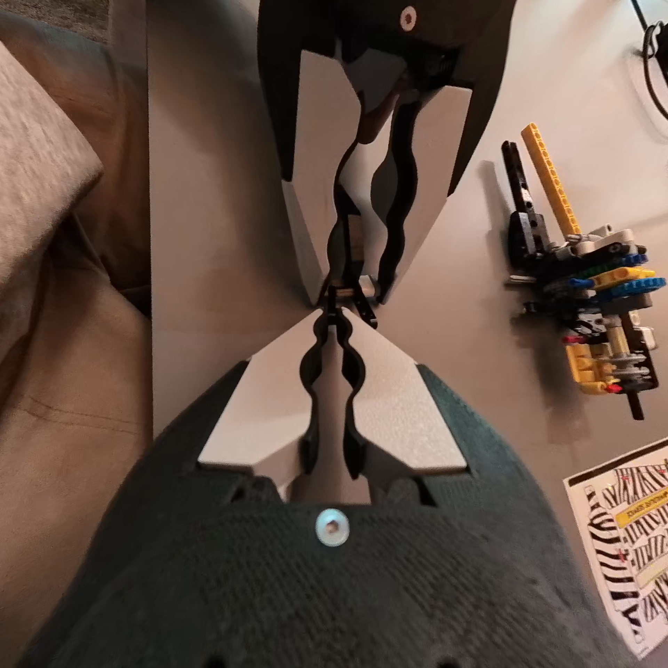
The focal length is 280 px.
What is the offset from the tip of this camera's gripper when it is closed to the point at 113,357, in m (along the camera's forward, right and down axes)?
(0.022, -0.137, 0.029)

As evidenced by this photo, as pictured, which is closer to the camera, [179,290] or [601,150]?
[179,290]

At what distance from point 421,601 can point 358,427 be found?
0.035 metres

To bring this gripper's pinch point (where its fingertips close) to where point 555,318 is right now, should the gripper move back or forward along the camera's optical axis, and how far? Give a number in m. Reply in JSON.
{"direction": "forward", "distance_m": 0.061}

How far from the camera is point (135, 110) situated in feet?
0.676

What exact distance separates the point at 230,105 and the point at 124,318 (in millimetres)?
152

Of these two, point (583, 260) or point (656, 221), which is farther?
point (656, 221)

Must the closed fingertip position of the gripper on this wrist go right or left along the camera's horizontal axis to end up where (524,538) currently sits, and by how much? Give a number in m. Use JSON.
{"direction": "right", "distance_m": 0.035}

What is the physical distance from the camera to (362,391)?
0.274 ft

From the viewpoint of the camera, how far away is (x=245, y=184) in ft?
0.546

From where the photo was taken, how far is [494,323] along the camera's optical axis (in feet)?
0.646

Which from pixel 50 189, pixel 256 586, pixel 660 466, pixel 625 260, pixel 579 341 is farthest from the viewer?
pixel 660 466

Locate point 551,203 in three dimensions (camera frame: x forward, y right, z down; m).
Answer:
(0.213, 0.166, -0.100)

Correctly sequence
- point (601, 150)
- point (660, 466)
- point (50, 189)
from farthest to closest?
1. point (601, 150)
2. point (660, 466)
3. point (50, 189)

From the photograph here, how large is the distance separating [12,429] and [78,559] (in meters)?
0.073

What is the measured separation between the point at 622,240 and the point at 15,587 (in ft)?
1.192

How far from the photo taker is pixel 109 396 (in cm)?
16.6

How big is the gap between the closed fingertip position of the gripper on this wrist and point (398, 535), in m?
0.115

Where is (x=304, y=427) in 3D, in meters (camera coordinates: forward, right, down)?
(0.072, -0.008, 0.024)

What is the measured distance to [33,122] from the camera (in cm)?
12.9

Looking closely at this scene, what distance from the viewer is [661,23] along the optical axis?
1.150 feet

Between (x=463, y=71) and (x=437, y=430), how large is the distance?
13.6 cm

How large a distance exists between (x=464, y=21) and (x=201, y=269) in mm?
148

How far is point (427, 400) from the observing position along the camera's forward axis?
3.18 inches

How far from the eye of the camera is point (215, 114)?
17.0 centimetres

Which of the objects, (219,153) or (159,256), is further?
(219,153)

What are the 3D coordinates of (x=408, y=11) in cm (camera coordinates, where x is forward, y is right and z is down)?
(9.5, 2.5, -10.9)
